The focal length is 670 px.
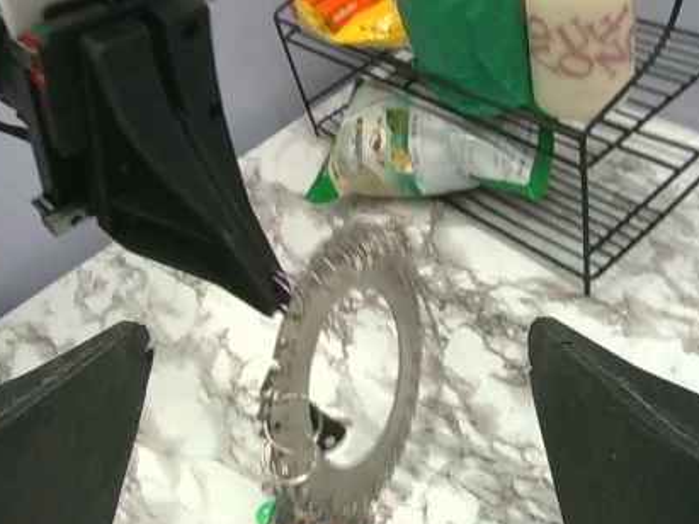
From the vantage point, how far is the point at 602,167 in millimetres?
680

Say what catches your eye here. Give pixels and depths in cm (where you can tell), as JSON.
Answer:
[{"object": "keyring", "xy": [354, 376]}, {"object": "rack", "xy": [664, 201], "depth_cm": 62.4}, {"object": "green key", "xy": [269, 519]}]

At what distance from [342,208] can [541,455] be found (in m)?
0.362

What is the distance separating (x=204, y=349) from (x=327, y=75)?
0.455 metres

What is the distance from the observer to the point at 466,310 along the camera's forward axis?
1.985 ft

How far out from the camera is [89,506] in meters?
0.118

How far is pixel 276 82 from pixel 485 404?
55.1 centimetres

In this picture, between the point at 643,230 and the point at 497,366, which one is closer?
the point at 497,366

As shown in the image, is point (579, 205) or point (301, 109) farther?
point (301, 109)

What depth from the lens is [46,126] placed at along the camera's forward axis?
0.240m

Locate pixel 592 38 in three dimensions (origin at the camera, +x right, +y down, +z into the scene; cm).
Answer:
(17.2, -15.8, 46.3)

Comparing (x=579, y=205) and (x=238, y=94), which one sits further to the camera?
(x=238, y=94)

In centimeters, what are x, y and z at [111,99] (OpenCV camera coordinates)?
(-8.0, -5.5, 22.4)

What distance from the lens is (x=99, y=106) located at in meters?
0.233

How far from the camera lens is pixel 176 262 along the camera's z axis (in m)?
0.281

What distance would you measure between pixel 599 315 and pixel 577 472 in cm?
47.6

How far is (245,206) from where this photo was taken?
26.4 centimetres

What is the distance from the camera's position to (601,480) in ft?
0.345
